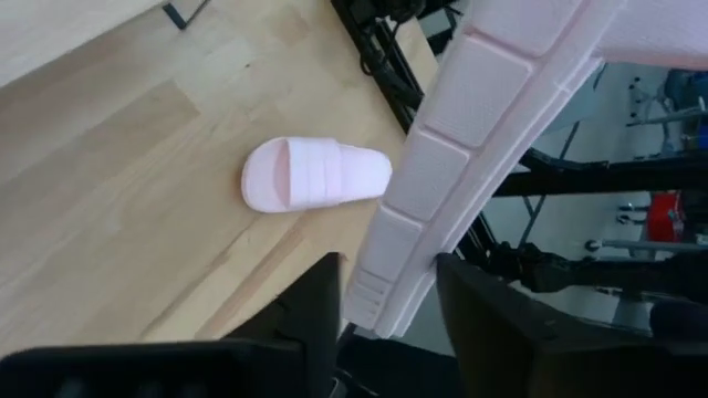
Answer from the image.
Report the depth value at pixel [626, 304]. Roughly is fine. Answer in a sentence.
=> It's about 139 inches away.
Report the depth value at pixel [639, 84]. Roughly is fine. Answer in a sentence.
=> It's about 225 inches away.
Report the depth value at pixel [128, 234]. Roughly is fine. Answer in a sentence.
=> It's about 15 inches away.
